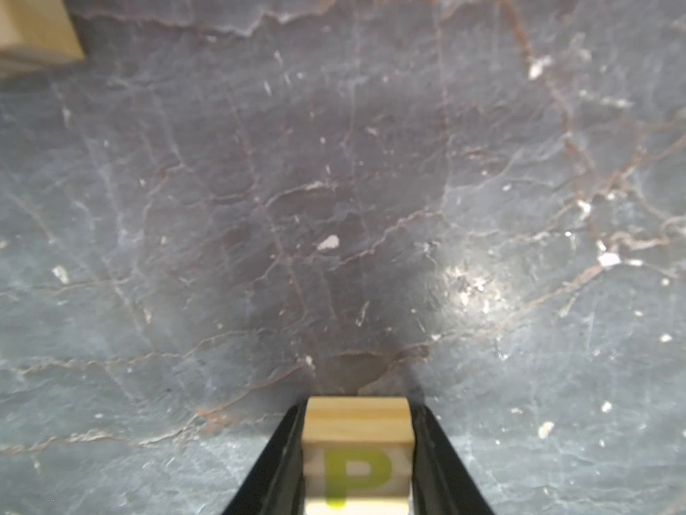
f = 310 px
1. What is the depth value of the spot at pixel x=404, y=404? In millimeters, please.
Looks like 90 mm.
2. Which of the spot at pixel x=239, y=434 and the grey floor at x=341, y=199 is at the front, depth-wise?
The grey floor at x=341, y=199, it seems.
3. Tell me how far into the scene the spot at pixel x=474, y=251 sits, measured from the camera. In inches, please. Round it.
The spot at pixel x=474, y=251 sits about 3 in away.
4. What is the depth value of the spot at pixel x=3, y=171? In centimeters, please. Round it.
It's about 7 cm away.
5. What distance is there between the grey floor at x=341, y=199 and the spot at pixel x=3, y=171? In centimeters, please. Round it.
They're about 8 cm apart.
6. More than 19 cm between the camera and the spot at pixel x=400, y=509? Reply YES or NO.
NO
